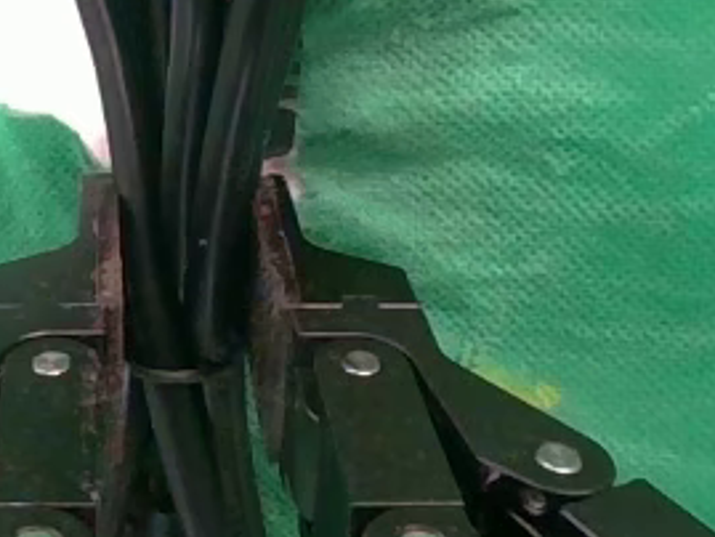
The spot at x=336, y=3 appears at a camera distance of 17.1cm.
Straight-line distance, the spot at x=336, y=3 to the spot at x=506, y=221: 4.1cm.
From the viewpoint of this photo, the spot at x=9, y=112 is 17.7cm away.
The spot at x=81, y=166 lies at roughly 17.9cm from the camera.
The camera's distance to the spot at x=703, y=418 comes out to 18.8cm.
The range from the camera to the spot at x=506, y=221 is 18.1cm.
